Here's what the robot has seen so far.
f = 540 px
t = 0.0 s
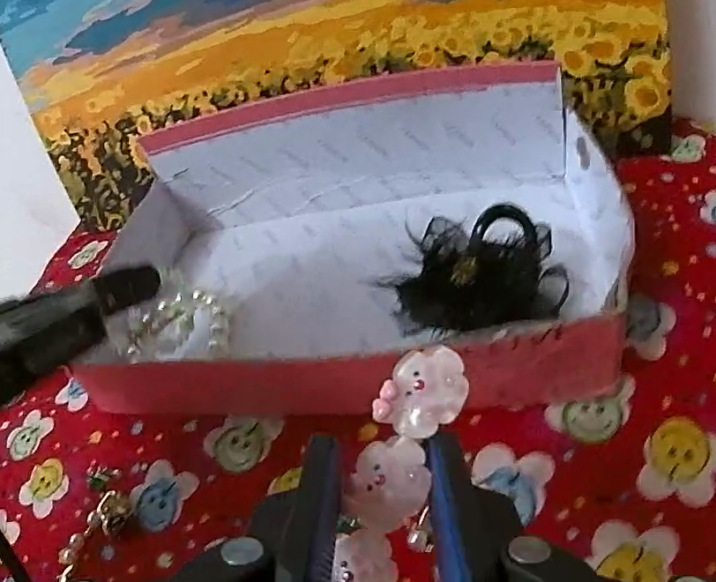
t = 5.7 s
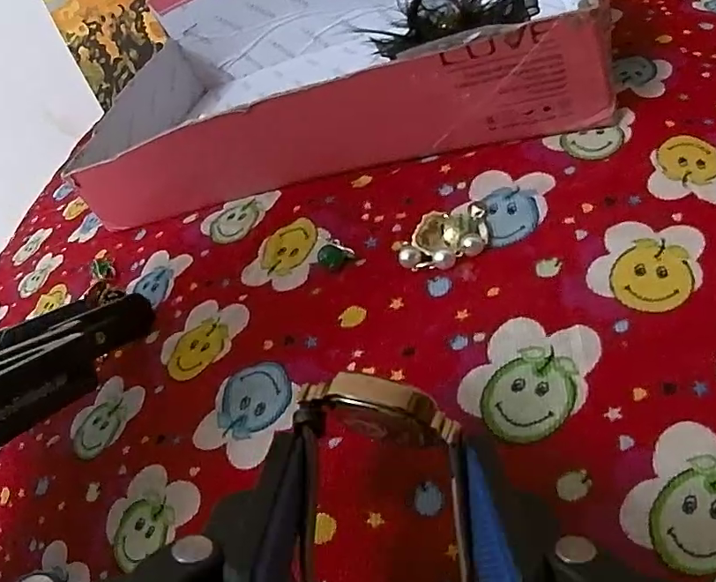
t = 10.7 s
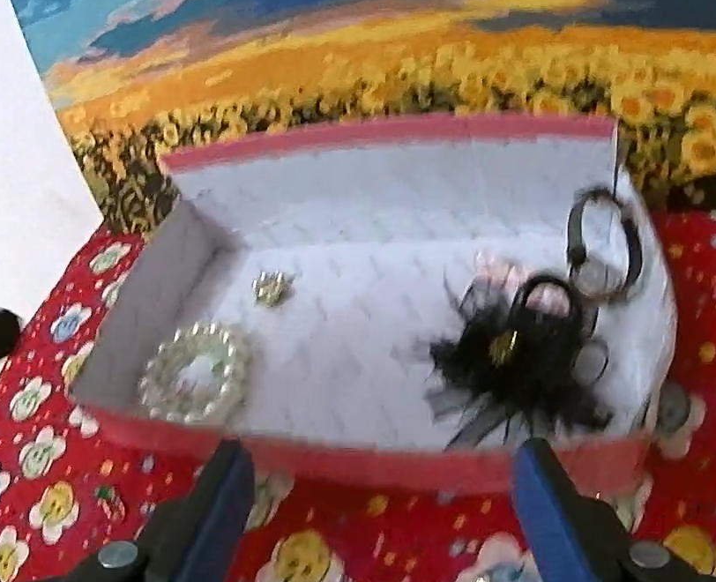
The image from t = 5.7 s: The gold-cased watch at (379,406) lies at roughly 11.1 cm from the camera.
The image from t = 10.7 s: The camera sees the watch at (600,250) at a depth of 28.7 cm.
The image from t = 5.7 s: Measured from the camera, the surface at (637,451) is 11.4 cm away.
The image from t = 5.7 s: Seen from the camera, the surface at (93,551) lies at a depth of 15.3 cm.
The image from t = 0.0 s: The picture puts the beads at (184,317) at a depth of 31.5 cm.
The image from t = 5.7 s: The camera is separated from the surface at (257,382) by 17.6 cm.
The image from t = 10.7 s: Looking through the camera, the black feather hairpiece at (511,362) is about 20.8 cm away.
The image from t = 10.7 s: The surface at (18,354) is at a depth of 37.4 cm.
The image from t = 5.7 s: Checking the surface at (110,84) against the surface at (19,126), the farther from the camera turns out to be the surface at (19,126).
